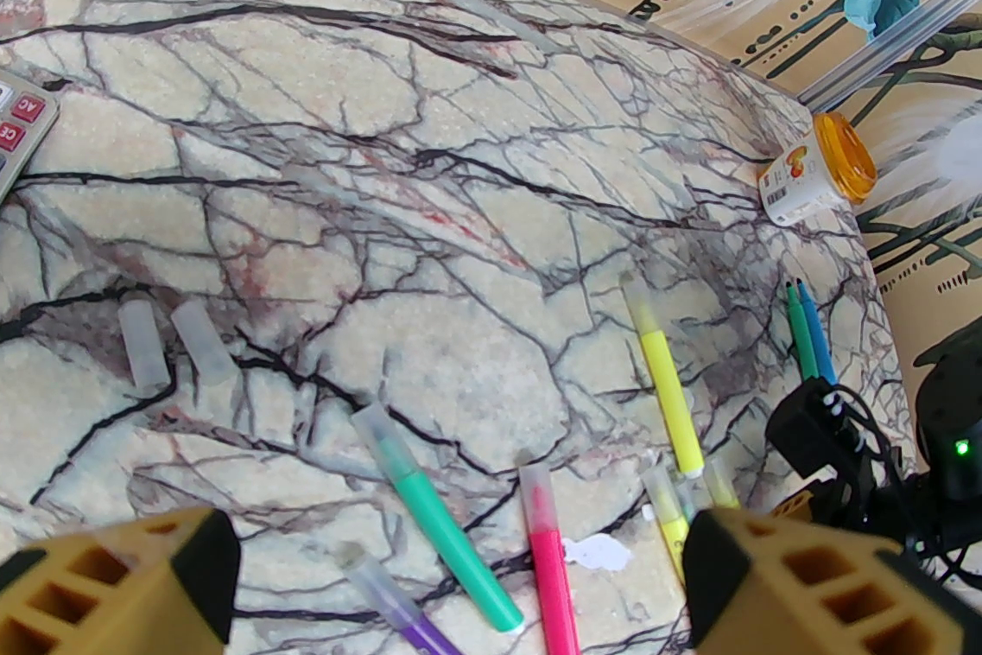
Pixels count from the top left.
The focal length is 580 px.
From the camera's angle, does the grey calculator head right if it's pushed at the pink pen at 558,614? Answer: Yes.
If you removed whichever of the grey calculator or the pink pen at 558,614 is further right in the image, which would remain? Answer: The grey calculator.
